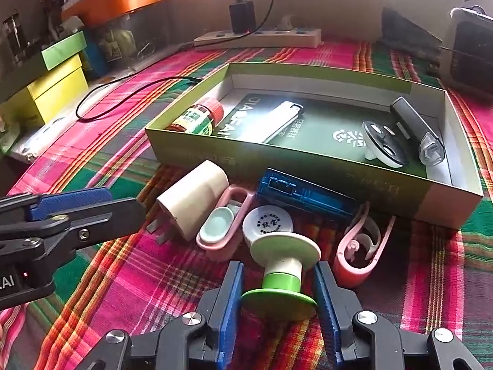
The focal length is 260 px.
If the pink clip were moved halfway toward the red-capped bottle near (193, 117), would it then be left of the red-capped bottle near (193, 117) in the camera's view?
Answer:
no
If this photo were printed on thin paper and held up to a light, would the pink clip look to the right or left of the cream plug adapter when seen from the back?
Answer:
left
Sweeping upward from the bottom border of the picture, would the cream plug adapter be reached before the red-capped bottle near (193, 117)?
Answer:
yes
